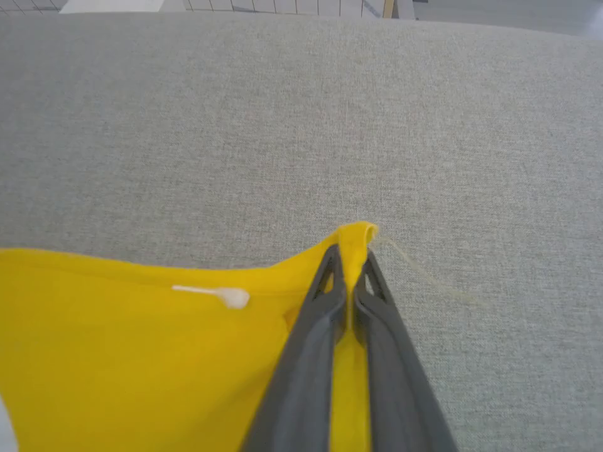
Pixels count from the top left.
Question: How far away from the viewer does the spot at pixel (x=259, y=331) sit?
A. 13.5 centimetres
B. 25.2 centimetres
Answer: A

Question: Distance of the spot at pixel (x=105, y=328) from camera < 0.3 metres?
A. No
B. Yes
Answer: B

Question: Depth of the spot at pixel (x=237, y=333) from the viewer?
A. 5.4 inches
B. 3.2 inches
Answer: A

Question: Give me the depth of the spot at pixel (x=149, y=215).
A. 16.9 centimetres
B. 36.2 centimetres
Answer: A

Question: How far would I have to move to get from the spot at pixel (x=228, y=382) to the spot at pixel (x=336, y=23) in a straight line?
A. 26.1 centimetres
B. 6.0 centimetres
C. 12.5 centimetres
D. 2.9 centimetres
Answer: A

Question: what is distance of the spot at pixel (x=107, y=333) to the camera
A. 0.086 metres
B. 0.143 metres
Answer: B

